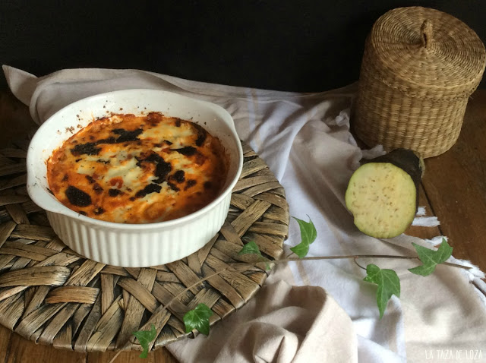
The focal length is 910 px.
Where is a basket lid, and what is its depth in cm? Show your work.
Position in the image: (428, 49)
Endpoints: (372, 29), (483, 67)
Size in the image = sqrt((483 - 372)**2 + (67 - 29)**2) = 117 px
Actual size ~ 12.3 cm
Distance = focal length * actual size / size in the image = 910 * 12.3 / 117 = 95.7 cm
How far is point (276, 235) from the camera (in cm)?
86.6
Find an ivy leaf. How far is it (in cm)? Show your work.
Position in the image: (383, 285)
Endpoints: (376, 265), (382, 317)
Size in the image = sqrt((382 - 376)**2 + (317 - 265)**2) = 52 px
Actual size ~ 4.7 cm
Distance = focal length * actual size / size in the image = 910 * 4.7 / 52 = 82.2 cm
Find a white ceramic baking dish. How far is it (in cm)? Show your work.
Position in the image: (122, 234)
Endpoints: (28, 185), (238, 178)
Size in the image = sqrt((238 - 28)**2 + (185 - 178)**2) = 210 px
Actual size ~ 18.8 cm
Distance = focal length * actual size / size in the image = 910 * 18.8 / 210 = 81.5 cm
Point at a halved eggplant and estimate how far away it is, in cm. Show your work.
Position in the image: (385, 194)
Endpoints: (367, 234), (405, 149)
Size in the image = sqrt((405 - 367)**2 + (234 - 149)**2) = 93 px
Actual size ~ 9.2 cm
Distance = focal length * actual size / size in the image = 910 * 9.2 / 93 = 90.0 cm
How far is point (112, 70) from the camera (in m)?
1.032
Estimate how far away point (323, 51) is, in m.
1.049
